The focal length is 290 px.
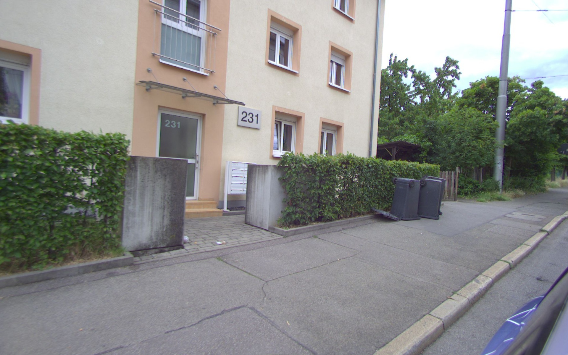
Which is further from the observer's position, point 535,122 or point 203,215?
point 535,122

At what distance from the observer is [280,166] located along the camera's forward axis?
5898 mm

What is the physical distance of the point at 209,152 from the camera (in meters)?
7.44

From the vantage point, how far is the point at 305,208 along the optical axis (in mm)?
5951

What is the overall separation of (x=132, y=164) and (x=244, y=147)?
14.4 feet

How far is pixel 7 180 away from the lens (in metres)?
3.00

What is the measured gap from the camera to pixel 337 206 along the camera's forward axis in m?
6.40

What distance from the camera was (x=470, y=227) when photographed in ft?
22.6

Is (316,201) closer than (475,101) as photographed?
Yes

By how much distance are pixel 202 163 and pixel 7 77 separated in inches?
153

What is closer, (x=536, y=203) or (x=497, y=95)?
(x=536, y=203)

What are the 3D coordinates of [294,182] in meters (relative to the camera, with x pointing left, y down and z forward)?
(-0.28, 0.16, 5.66)

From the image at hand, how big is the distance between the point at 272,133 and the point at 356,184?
310cm

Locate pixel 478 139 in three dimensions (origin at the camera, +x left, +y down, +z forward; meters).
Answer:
(-9.71, -1.62, 14.40)

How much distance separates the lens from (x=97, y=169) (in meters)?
3.54

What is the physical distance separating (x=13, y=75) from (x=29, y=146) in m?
3.51

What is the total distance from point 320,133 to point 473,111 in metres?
9.00

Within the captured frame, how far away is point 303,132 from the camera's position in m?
9.56

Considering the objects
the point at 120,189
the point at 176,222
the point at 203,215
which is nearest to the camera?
the point at 120,189

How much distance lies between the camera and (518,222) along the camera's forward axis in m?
7.71

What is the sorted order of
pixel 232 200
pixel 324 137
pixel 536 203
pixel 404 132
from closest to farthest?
1. pixel 232 200
2. pixel 324 137
3. pixel 536 203
4. pixel 404 132

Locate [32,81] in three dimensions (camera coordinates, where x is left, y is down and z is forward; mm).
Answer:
(4360, -1573, 5173)

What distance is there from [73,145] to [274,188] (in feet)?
11.2
